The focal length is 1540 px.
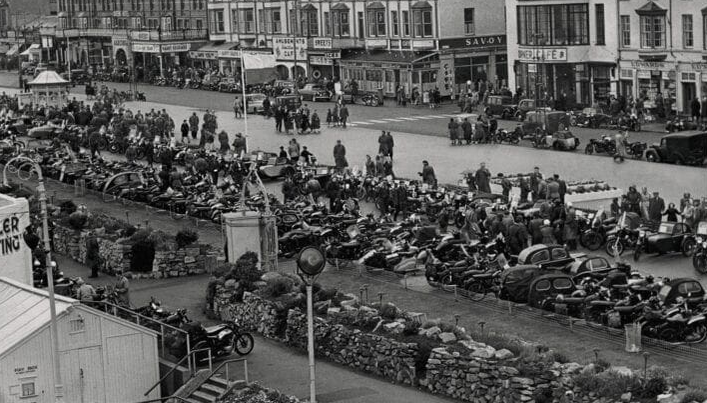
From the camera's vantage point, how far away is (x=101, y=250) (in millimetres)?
46953

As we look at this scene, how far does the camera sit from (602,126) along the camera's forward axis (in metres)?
73.5

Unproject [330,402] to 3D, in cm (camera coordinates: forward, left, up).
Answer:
(3129, 48, -408)

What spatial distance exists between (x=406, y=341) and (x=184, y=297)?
11166mm

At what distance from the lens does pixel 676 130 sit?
222 ft

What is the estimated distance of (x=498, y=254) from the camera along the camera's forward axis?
1627 inches

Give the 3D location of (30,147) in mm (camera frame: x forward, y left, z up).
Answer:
(75811, 15963, 2665)

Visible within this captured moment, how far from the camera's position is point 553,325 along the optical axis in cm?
3453

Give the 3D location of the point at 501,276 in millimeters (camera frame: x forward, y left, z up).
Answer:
(37886, -3655, -1845)

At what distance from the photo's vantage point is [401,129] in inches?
3045

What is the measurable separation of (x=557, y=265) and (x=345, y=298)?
5.68 meters

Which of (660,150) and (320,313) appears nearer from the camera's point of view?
(320,313)

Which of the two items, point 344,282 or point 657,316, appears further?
point 344,282

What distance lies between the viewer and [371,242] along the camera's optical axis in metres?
43.8

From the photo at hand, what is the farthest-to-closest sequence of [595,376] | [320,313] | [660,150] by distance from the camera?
[660,150] > [320,313] > [595,376]

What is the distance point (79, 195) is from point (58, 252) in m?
10.7

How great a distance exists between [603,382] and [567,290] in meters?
8.24

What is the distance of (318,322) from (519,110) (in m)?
44.2

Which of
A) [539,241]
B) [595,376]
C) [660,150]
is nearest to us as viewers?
[595,376]

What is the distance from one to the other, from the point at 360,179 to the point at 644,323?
24480mm

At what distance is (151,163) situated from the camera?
68.3 metres

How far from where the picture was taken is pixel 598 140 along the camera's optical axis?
64487mm

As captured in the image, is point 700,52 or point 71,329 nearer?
point 71,329
